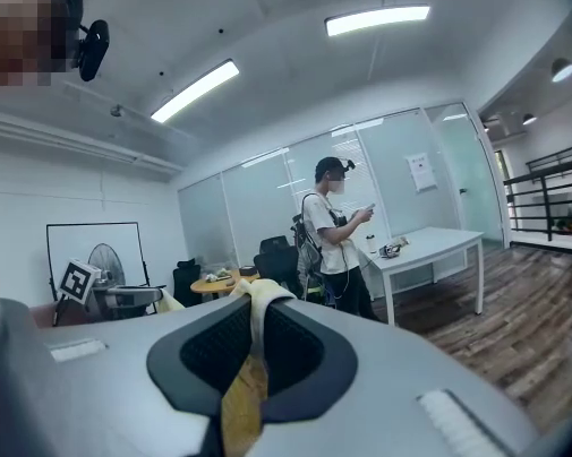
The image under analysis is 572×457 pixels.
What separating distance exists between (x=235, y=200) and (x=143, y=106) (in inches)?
86.71

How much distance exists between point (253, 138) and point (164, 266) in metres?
2.59

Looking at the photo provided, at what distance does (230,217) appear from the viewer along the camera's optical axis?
2.57 metres

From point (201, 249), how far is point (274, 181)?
1729 mm

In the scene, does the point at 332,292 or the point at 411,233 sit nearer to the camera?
the point at 332,292

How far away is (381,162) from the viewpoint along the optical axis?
2.01 meters

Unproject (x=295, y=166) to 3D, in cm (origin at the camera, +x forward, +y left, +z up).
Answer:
(229.1, -13.8, 85.3)

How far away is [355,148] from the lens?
81.70 inches

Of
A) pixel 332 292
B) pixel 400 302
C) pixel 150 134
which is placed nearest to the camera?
pixel 332 292

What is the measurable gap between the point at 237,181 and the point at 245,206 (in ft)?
1.38

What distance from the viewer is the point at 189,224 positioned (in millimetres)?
2799

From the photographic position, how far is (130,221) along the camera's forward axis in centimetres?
202.7

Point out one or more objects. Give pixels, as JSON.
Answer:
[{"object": "yellow fabric", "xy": [238, 407]}]

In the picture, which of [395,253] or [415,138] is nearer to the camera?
[395,253]

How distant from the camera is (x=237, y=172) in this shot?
249.6cm

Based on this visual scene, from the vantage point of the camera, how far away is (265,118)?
227.9 cm

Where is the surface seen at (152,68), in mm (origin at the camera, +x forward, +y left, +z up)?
(1258, 1701, 2104)

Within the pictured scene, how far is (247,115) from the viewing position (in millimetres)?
2330
